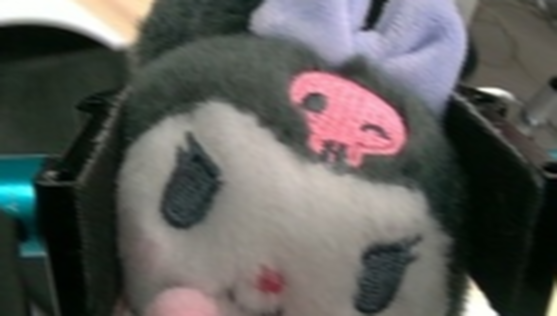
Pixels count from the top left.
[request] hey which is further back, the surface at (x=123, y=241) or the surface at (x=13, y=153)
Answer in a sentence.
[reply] That's the surface at (x=13, y=153).
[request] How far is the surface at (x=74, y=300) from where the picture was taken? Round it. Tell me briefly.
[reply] Depth: 8 cm.
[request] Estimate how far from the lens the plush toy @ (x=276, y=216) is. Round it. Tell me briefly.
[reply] About 8 cm from the camera.
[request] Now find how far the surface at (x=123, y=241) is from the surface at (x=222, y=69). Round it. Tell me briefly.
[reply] About 3 cm apart.
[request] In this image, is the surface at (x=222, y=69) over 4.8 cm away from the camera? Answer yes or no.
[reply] Yes
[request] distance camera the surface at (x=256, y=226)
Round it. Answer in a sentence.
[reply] The surface at (x=256, y=226) sits about 8 cm away.
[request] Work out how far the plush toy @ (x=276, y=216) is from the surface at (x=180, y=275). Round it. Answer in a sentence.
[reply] That's roughly 2 cm.
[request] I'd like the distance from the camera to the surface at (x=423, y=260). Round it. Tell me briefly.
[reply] 9 cm.
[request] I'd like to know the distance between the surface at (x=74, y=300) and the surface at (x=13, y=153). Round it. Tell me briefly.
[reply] About 25 cm, straight-line.
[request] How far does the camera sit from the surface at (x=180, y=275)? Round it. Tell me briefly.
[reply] About 8 cm.
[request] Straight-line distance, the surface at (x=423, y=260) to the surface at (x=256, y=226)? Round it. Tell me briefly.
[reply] Roughly 3 cm in a straight line.
